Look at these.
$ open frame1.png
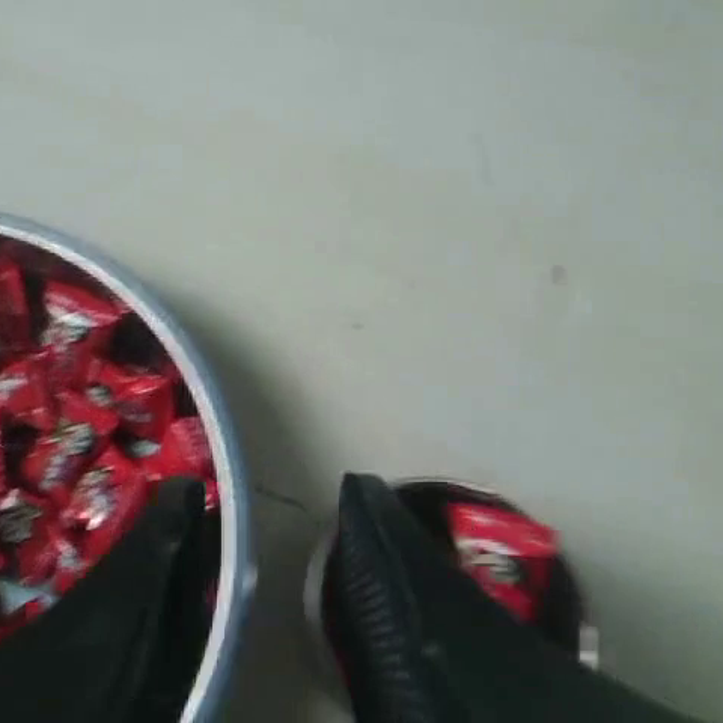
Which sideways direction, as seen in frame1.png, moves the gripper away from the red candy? left
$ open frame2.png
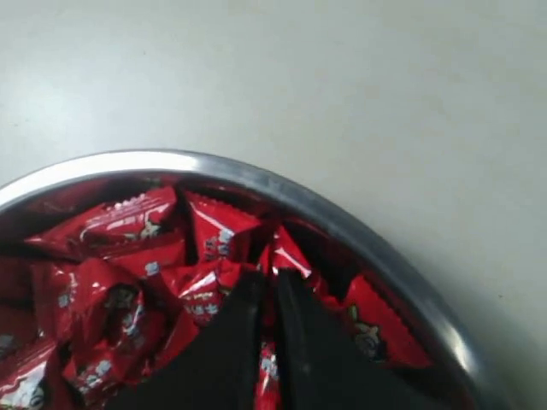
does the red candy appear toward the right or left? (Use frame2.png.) right
